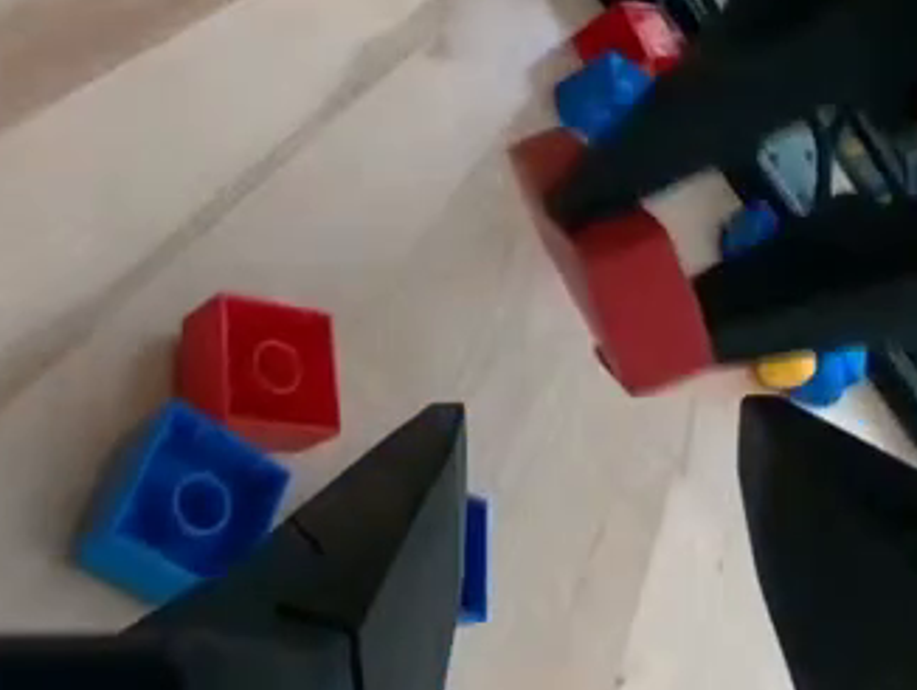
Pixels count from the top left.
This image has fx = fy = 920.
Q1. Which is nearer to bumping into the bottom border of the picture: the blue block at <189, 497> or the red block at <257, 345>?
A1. the blue block

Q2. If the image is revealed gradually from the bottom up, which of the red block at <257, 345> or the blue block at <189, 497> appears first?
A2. the blue block

